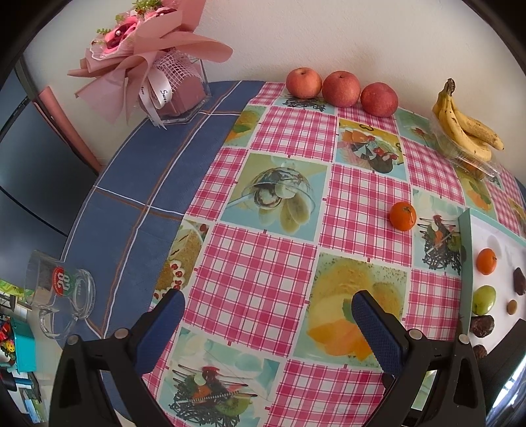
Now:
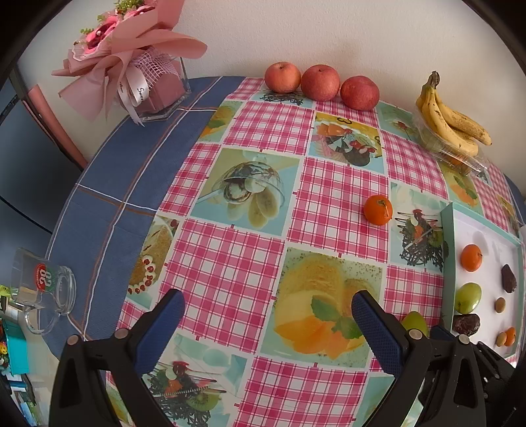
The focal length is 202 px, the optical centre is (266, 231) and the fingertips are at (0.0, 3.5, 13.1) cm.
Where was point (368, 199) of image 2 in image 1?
[394, 205]
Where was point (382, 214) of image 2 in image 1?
[408, 220]
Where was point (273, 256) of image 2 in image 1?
[305, 261]
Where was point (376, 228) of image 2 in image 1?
[401, 233]
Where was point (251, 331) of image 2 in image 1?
[285, 335]
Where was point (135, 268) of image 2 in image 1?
[162, 273]
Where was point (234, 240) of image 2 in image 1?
[267, 246]
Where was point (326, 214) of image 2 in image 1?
[354, 220]
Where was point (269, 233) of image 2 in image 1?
[301, 239]
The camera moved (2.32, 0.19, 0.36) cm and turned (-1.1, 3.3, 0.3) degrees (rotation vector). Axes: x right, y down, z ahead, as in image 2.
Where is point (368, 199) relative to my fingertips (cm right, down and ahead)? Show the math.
Same point in image 1: (394, 205)
Lens distortion: too large to triangulate
Estimated depth ≈ 20.8 cm
Right of the camera ≈ 11.7 cm
Down from the camera ≈ -3.7 cm
From the fingertips = (right, down, depth) − fingertips = (11.7, -3.7, 20.8) − (0.0, 3.5, 13.1) = (11.7, -7.2, 7.7) cm
Is that point where the fingertips would close? no
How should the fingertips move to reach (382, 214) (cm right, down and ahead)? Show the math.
Same point in image 1: (408, 220)
Lens distortion: too large to triangulate
Estimated depth ≈ 19.5 cm
Right of the camera ≈ 12.8 cm
Down from the camera ≈ -1.8 cm
From the fingertips = (right, down, depth) − fingertips = (12.8, -1.8, 19.5) − (0.0, 3.5, 13.1) = (12.8, -5.3, 6.4) cm
Is that point where the fingertips would close? no
